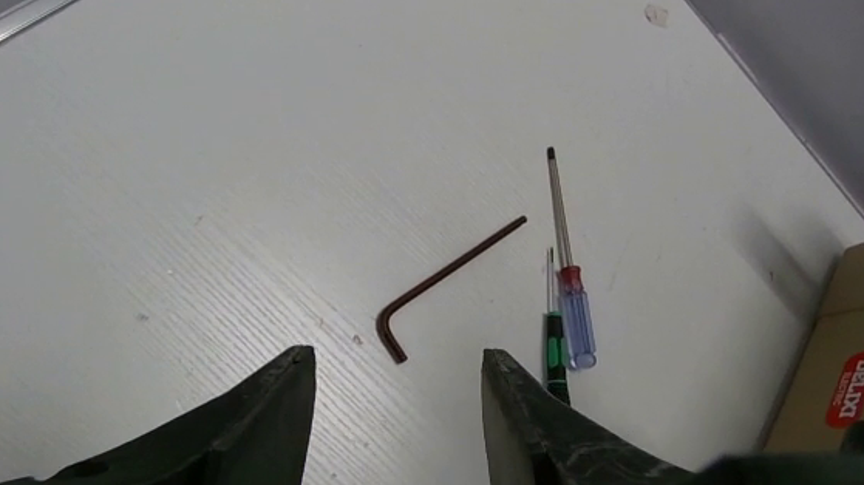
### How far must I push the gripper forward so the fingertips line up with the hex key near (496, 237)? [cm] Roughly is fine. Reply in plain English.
The along-axis distance from the fingertips to the hex key near (496, 237) works out to 22 cm.

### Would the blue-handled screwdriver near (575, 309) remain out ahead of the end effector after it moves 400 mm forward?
No

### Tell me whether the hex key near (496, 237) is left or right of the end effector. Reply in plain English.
The hex key near (496, 237) lies to the gripper's right.

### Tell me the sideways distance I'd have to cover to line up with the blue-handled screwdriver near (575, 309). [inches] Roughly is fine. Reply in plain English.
The lateral offset of the blue-handled screwdriver near (575, 309) from the gripper fingertips is 5 in right.

